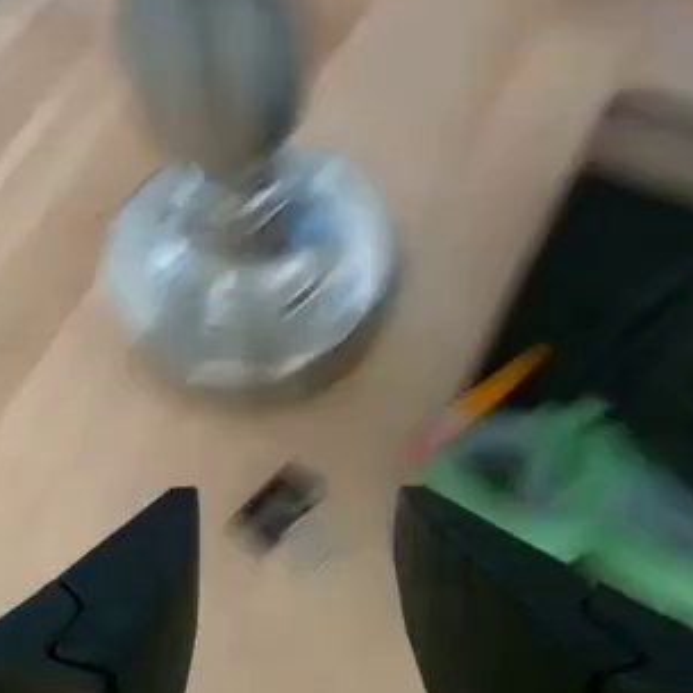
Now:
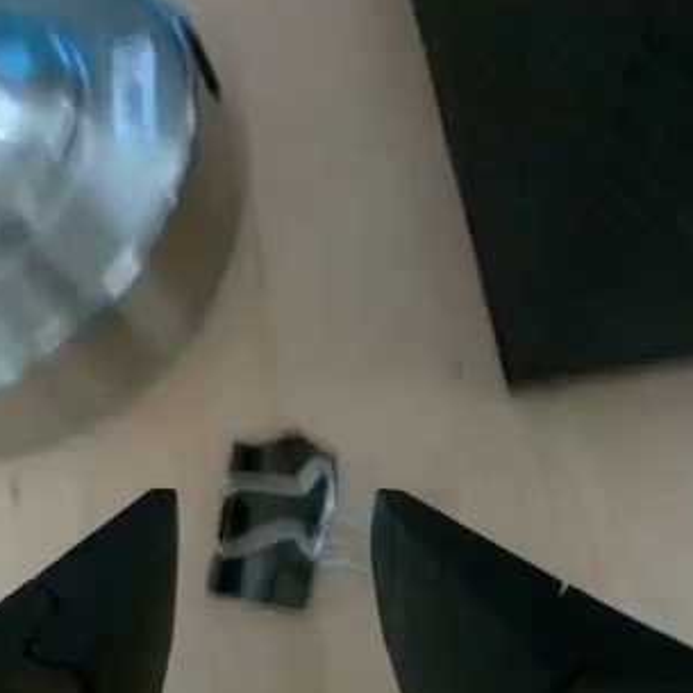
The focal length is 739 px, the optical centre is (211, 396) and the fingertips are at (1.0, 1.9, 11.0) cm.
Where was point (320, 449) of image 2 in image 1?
[321, 484]
